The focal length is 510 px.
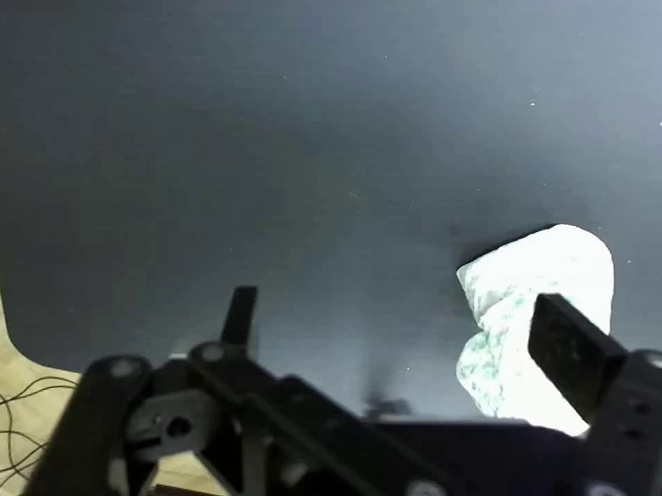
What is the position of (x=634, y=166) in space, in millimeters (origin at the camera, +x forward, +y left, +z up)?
(525, -303, 82)

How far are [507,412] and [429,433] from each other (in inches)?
16.78

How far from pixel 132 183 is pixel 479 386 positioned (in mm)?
438

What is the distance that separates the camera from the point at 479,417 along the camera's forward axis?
2.341 feet

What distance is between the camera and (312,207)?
568 mm

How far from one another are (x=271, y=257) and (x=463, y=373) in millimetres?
252

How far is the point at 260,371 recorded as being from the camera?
0.350 ft

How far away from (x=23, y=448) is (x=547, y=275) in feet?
7.649

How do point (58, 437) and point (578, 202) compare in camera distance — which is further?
point (578, 202)

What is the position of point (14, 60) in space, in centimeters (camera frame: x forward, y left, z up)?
(50.8, 32.8, 19.4)

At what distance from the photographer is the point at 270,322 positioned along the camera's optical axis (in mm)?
655

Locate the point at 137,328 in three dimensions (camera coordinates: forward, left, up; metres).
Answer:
(0.675, 0.264, -0.111)

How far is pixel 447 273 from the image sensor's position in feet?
1.972

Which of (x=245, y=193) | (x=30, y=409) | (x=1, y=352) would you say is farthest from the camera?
(x=30, y=409)

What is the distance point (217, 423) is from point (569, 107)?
496 millimetres

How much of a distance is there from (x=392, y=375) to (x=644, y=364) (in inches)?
23.17

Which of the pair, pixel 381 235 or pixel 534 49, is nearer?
pixel 534 49

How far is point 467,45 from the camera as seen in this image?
479 mm

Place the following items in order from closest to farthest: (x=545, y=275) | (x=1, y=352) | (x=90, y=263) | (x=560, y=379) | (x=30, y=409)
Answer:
(x=560, y=379)
(x=545, y=275)
(x=90, y=263)
(x=1, y=352)
(x=30, y=409)

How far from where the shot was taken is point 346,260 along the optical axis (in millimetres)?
601

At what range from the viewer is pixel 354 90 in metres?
0.504

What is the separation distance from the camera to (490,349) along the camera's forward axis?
52.4 cm

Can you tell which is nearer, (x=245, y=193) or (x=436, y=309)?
(x=245, y=193)
